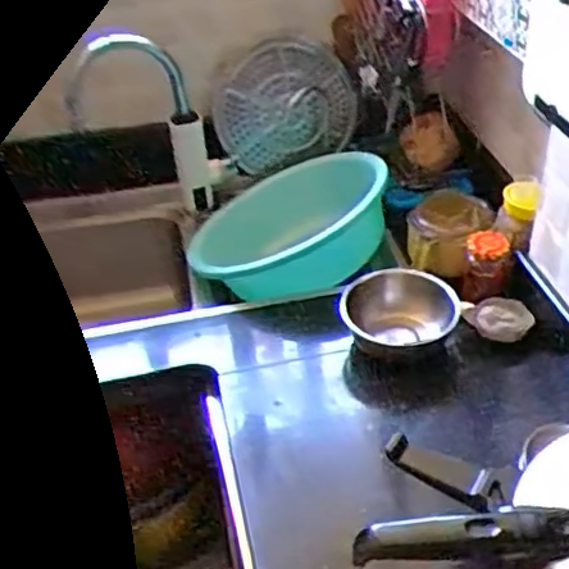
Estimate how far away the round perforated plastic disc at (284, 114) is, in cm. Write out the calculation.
Opposite edges: (211, 106), (358, 106)
Actual size ≈ 26.8 cm
Size in pixels = 358 - 211 = 147 px
Focal length ≈ 760 px
Depth = focal length * actual size / size in pixels = 760 * 26.8 / 147 = 138.6 cm
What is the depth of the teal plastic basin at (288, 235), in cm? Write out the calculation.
Opposite edges: (188, 262), (389, 175)
Actual size ≈ 37.7 cm
Size in pixels = sqrt((389 - 188)^2 + (262 - 175)^2) = 219 px
Depth = focal length * actual size / size in pixels = 760 * 37.7 / 219 = 130.8 cm
